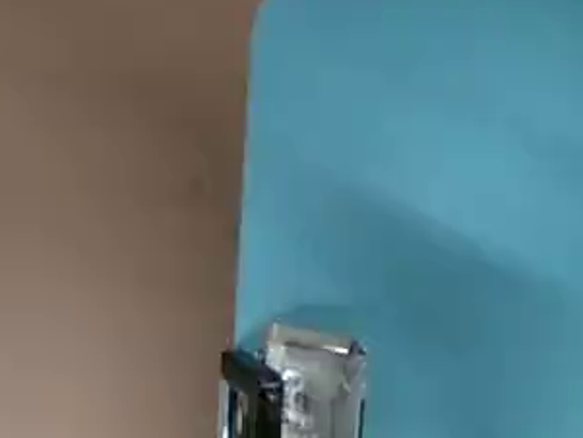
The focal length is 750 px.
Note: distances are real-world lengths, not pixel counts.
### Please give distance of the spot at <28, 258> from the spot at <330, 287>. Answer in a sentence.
The real-world distance between the spot at <28, 258> and the spot at <330, 287> is approximately 5.1 inches.

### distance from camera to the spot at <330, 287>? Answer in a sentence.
From the viewpoint of this photo, the spot at <330, 287> is 6.5 inches away.

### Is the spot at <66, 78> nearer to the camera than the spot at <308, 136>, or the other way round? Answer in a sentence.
The spot at <308, 136> and the spot at <66, 78> differ in depth, and the closer of them is the spot at <308, 136>.

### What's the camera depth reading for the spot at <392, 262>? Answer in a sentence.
The spot at <392, 262> lies at roughly 6.6 inches from the camera.

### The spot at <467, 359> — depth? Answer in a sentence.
The range from the camera to the spot at <467, 359> is 6.6 inches.

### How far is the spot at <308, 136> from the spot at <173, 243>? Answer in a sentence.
A string stretched from the spot at <308, 136> to the spot at <173, 243> would measure 3.6 inches.

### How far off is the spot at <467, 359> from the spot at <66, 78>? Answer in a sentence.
A string stretched from the spot at <66, 78> to the spot at <467, 359> would measure 6.1 inches.

